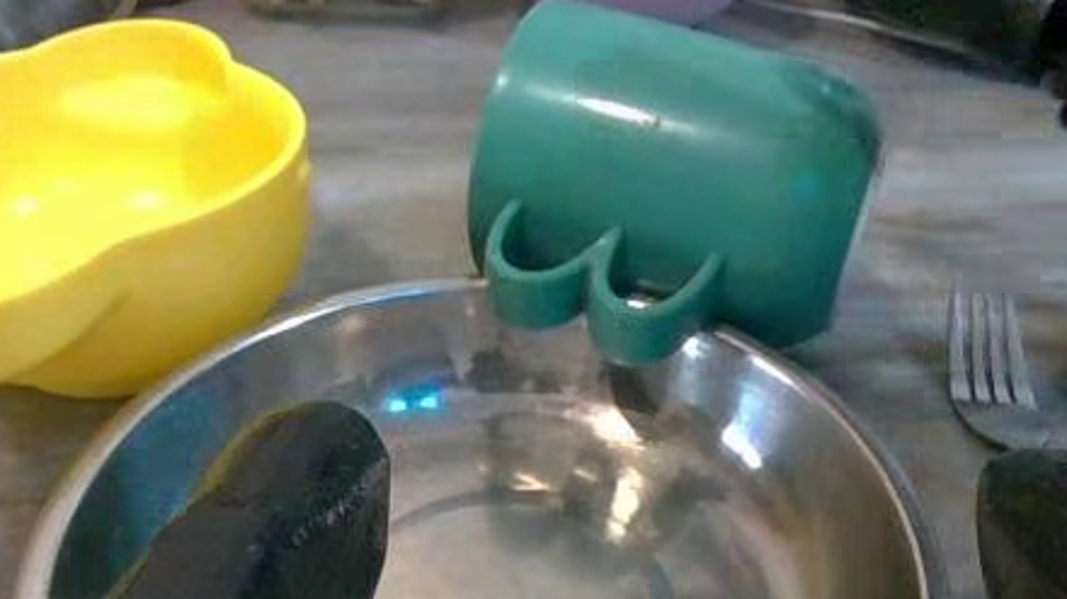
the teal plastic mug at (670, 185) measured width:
96 mm
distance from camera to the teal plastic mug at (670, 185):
235 mm
